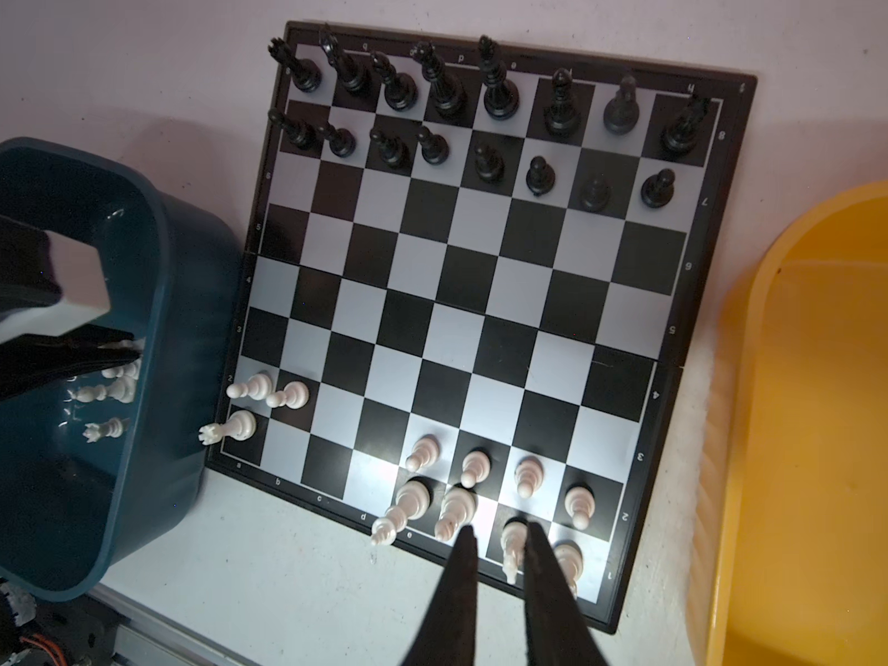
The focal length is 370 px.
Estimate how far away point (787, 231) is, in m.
0.141
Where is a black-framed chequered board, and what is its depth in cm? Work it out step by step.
Position in the image: (462, 289)
Opposite edges: (246, 244), (685, 355)
Span in the image = sqrt((685 - 246)^2 + (355 - 244)^2) = 453 px
Physical span ≈ 27.7 cm
Distance = focal length * physical span / span in the image = 370 * 27.7 / 453 = 22.6 cm
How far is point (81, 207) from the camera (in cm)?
27.4
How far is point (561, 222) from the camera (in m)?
0.207
